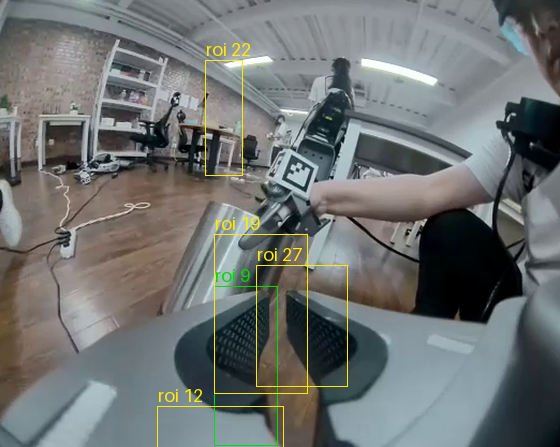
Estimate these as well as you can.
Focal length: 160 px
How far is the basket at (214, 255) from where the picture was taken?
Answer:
The camera is 26.5 cm from the basket at (214, 255).
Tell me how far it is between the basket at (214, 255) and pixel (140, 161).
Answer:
I'd say 325.3 cm.
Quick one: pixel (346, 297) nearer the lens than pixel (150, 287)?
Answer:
No
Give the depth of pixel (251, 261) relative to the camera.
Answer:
27.8 cm, roughly.
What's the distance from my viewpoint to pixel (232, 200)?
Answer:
148.4 cm or so.
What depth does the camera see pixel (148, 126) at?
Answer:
About 164.3 cm from the camera.
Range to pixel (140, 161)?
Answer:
Depth: 221.4 cm.
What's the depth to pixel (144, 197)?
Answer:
Roughly 107.7 cm from the viewpoint.
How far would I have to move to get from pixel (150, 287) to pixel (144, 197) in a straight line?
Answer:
roughly 98.3 cm
